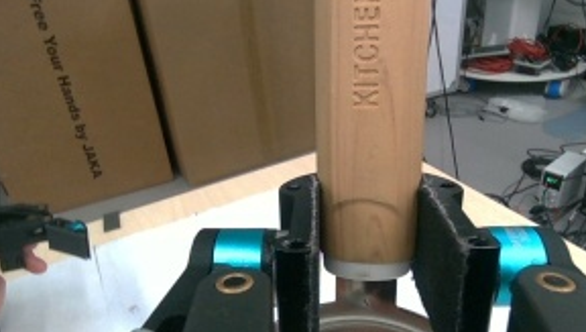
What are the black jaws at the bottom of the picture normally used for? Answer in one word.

Gripping

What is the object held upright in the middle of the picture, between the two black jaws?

A wooden utensil handle

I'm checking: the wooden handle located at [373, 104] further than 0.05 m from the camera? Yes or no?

Yes.

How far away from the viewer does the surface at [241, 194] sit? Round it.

0.6 m.

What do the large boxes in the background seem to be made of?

They seem to be made of brown cardboard.

